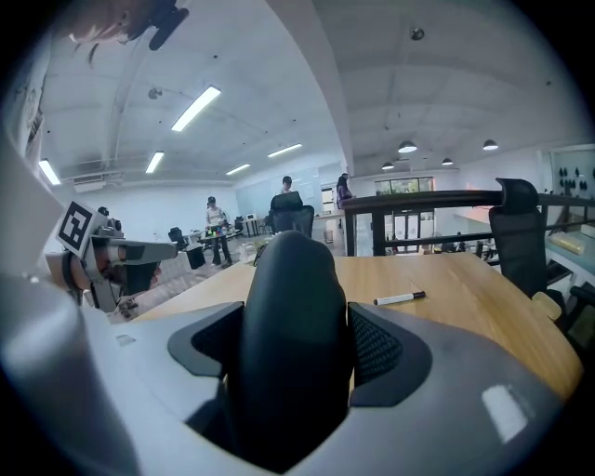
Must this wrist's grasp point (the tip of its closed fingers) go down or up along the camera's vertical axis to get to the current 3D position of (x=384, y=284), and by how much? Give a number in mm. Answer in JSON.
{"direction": "down", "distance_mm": 103}

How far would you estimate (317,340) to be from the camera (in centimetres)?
7.6

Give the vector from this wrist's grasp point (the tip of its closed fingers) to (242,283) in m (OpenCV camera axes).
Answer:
(-0.218, 0.150, 0.437)

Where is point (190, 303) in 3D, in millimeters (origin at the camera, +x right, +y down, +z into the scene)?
(-393, 257, 413)

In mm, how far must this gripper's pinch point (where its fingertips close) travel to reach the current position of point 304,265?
33

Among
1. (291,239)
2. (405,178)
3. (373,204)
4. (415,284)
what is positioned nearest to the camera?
(291,239)

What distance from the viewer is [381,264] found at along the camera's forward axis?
1.631ft

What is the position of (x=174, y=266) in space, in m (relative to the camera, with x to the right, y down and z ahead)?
(-1.416, 0.372, 1.300)

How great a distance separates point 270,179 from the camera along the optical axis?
5373mm

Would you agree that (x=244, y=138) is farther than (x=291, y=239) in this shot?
Yes

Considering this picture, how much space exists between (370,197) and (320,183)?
4679mm

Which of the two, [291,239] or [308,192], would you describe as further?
[308,192]

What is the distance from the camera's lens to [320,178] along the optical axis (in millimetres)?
5024

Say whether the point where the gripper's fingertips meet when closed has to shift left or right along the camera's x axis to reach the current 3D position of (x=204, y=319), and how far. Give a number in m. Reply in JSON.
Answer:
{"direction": "left", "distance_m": 0.048}

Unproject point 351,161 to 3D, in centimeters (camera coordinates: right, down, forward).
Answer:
(166.2, -218.6, 374.5)

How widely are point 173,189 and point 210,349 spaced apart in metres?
6.07

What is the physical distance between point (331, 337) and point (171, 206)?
5.93 m

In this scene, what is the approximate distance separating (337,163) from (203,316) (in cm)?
554.8

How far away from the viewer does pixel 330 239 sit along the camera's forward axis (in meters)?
3.42

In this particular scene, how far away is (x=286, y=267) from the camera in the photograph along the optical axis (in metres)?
0.10

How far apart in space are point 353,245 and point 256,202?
561.7 cm

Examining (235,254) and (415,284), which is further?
(235,254)

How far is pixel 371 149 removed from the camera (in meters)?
4.52

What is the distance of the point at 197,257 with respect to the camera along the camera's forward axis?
123.77 inches

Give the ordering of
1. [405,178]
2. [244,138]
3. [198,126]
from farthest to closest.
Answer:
[405,178] > [244,138] > [198,126]

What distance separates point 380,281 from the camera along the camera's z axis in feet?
1.30

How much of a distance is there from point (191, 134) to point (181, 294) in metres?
4.42
